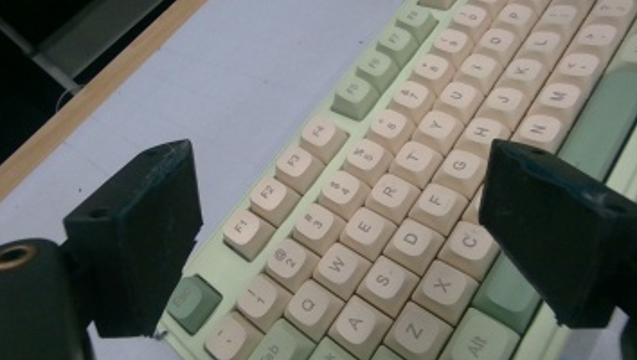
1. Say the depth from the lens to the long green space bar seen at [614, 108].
Roughly 15.2cm from the viewpoint.
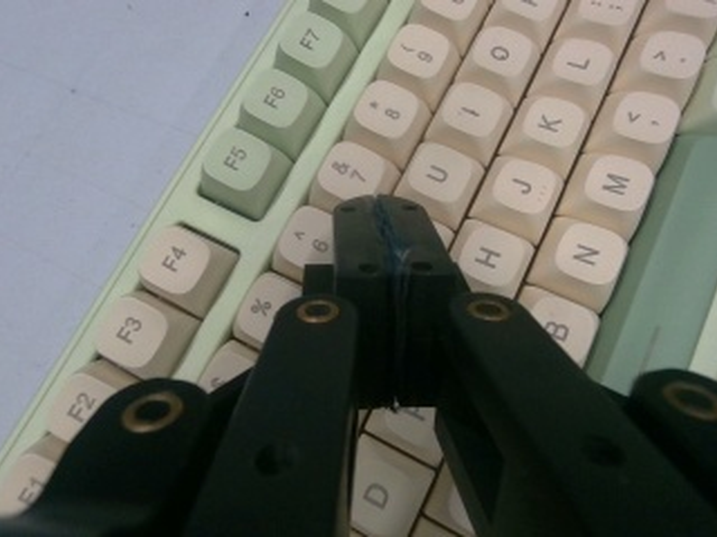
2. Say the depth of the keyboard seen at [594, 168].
Roughly 11.4cm from the viewpoint.
